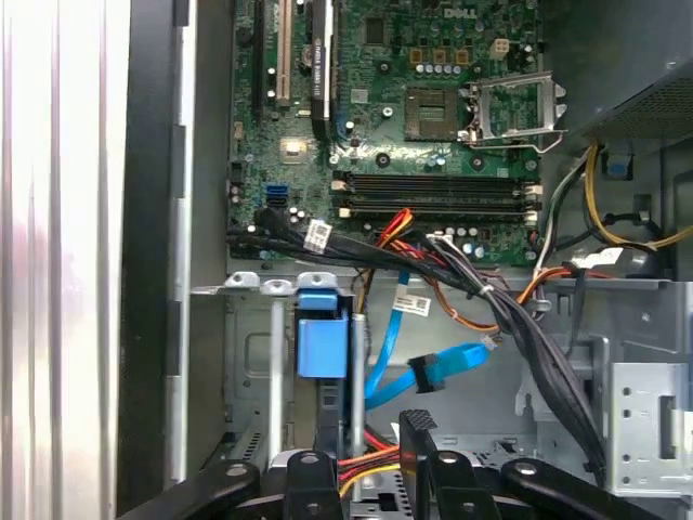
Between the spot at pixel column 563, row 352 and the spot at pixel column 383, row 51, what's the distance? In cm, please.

The straight-line distance between the spot at pixel column 563, row 352 and the spot at pixel column 383, row 51 is 25.9 cm.

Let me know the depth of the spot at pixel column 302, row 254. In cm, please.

The spot at pixel column 302, row 254 is at a depth of 27.5 cm.

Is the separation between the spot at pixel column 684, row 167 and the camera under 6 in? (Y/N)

N

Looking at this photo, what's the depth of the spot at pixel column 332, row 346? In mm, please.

The z-distance from the camera to the spot at pixel column 332, row 346 is 195 mm.

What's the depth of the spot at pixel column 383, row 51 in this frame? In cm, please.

Along the camera's viewing axis, the spot at pixel column 383, row 51 is 34.2 cm out.

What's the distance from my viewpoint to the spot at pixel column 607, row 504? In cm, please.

In camera coordinates, the spot at pixel column 607, row 504 has a depth of 9.4 cm.

